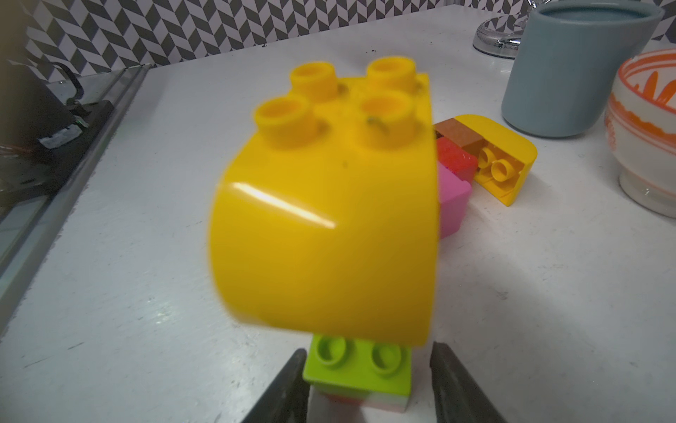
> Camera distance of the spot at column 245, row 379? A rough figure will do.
4 inches
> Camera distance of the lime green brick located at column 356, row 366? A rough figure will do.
3 inches
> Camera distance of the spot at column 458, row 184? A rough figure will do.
5 inches
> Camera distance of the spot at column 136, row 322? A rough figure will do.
5 inches
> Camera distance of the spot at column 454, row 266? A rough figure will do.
5 inches
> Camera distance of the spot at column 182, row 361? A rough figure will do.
4 inches
